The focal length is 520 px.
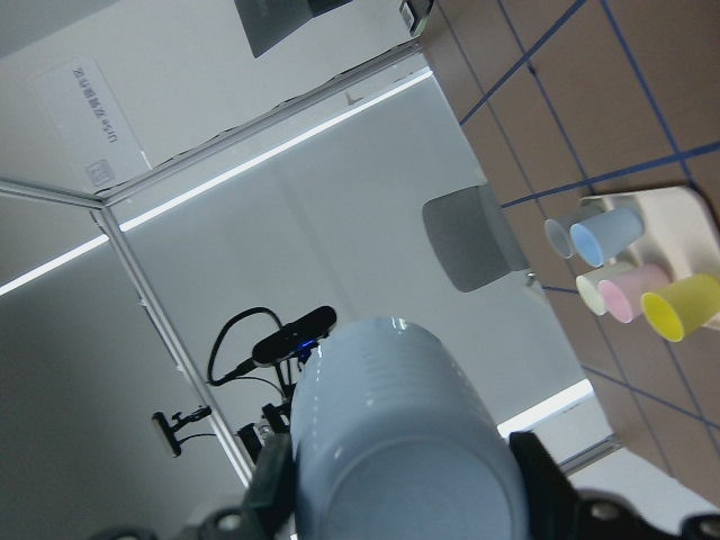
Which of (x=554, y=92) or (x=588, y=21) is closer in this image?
(x=588, y=21)

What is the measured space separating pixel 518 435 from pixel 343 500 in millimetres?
55

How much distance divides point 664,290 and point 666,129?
8.53 inches

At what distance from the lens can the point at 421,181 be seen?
93.81 inches

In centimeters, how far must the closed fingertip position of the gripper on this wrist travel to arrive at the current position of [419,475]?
3.8

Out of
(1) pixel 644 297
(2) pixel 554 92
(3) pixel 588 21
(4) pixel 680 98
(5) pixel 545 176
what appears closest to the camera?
(4) pixel 680 98

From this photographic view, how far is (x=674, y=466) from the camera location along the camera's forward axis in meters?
1.153

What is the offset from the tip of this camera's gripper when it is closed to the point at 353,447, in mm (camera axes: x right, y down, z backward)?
(-14, -16, 36)

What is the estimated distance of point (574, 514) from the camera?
0.360 ft

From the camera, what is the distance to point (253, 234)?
2.388m

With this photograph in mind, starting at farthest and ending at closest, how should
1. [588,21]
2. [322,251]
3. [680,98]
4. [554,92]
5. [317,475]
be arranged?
[322,251]
[554,92]
[588,21]
[680,98]
[317,475]

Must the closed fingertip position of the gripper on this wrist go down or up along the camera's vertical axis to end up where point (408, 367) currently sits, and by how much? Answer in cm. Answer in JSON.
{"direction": "up", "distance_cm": 3.1}

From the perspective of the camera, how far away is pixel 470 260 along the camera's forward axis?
2170mm

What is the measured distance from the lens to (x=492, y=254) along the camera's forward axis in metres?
2.158

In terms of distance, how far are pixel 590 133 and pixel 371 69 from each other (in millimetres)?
718

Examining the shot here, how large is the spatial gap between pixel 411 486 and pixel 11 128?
3.026 m

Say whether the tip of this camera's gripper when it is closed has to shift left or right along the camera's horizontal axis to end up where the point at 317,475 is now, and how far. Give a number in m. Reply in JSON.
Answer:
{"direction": "left", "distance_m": 0.023}

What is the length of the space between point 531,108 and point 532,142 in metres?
0.084

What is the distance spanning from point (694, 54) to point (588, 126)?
0.824ft

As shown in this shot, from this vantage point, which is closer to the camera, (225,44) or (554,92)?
(554,92)

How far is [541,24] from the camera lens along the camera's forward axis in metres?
0.782

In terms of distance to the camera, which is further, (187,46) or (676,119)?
(187,46)

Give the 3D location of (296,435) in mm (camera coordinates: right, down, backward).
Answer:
(-19, 48, -151)

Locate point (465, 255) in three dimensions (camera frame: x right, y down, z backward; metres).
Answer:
(0.429, -0.067, -2.172)

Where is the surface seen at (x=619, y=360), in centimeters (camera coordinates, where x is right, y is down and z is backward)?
(56.3, 19.4, -114.0)

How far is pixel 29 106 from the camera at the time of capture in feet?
8.229

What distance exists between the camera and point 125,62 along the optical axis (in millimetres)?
2515
